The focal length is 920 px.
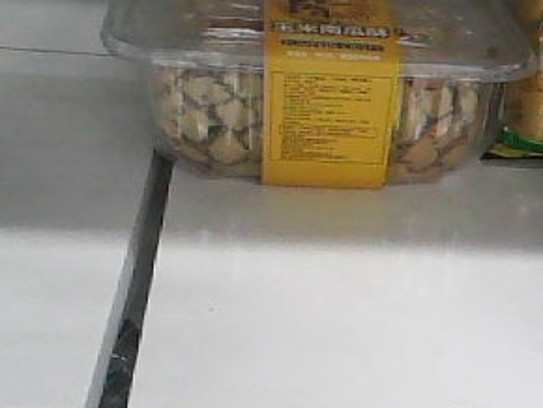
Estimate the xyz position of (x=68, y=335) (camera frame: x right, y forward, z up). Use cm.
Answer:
(-8.9, 42.7, -5.9)

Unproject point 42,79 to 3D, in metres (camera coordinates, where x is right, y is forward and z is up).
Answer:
(-0.153, 0.668, 0.084)

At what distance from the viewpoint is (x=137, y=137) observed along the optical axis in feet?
1.98

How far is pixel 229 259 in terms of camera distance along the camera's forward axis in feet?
1.59

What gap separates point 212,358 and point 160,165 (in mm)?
202

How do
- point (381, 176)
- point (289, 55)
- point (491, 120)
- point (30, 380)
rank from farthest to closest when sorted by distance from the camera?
point (491, 120) → point (381, 176) → point (289, 55) → point (30, 380)

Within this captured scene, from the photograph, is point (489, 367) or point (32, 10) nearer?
point (489, 367)

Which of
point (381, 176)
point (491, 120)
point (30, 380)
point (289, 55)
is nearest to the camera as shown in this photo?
point (30, 380)

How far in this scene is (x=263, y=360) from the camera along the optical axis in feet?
1.37

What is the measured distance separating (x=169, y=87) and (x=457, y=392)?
9.34 inches

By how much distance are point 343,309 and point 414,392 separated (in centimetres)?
6.6

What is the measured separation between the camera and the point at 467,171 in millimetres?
587

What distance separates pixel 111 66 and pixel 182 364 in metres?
0.32

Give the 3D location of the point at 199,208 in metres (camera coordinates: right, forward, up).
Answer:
(-0.040, 0.529, -0.003)

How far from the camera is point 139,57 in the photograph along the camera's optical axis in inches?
20.31

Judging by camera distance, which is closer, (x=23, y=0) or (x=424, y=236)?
(x=424, y=236)

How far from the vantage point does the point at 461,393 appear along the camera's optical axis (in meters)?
0.40

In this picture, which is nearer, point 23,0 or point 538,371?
point 538,371

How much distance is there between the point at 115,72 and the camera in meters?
0.67

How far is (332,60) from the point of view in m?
0.50

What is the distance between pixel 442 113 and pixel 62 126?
0.24 metres

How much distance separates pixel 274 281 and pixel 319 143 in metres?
0.10

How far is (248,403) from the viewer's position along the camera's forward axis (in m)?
0.39
